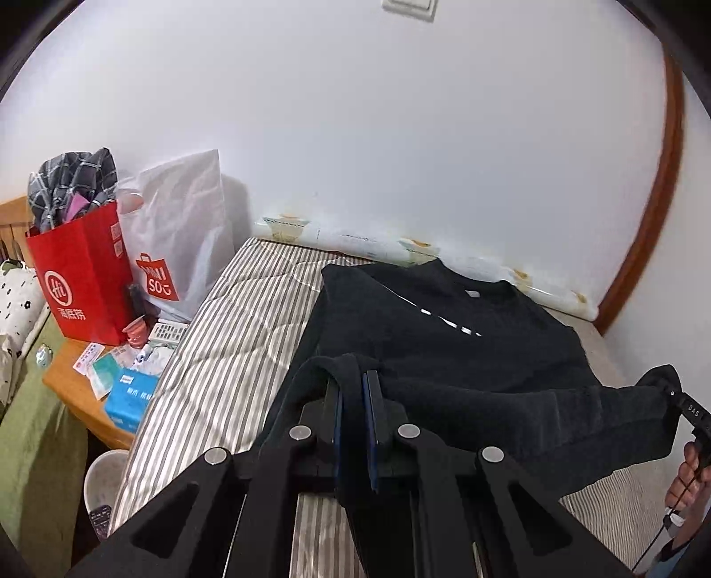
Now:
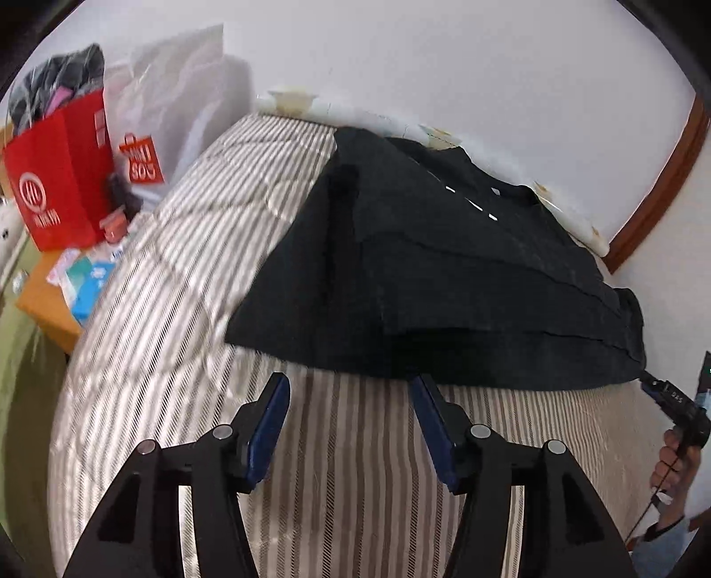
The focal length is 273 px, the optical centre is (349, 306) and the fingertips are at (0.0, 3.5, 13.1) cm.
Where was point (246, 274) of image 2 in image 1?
[255, 415]
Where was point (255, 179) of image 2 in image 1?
[257, 323]
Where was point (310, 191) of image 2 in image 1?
[302, 334]
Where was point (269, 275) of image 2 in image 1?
[273, 418]
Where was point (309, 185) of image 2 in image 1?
[302, 328]
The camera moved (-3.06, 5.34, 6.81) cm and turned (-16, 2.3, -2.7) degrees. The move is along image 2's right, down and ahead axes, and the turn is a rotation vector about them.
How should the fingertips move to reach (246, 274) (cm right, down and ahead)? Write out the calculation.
In image 1: (255, 415)
Lens distortion: too large to triangulate
Estimated depth ≈ 17.5 cm
Right of the camera ≈ -7.0 cm
Down from the camera ≈ -2.1 cm
From the fingertips = (right, down, depth) - fingertips = (-7.0, -2.1, 17.5) - (0.0, 3.5, 13.1) = (-7.0, -5.6, 4.4) cm
Between the fingers? no
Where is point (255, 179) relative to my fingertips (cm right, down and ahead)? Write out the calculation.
In image 1: (257, 323)
Lens distortion: too large to triangulate
Estimated depth ≈ 23.8 cm
Right of the camera ≈ -9.3 cm
Down from the camera ≈ -12.6 cm
From the fingertips = (right, down, depth) - fingertips = (-9.3, -12.6, 23.8) - (0.0, 3.5, 13.1) = (-9.3, -16.1, 10.7) cm
Between the fingers? no
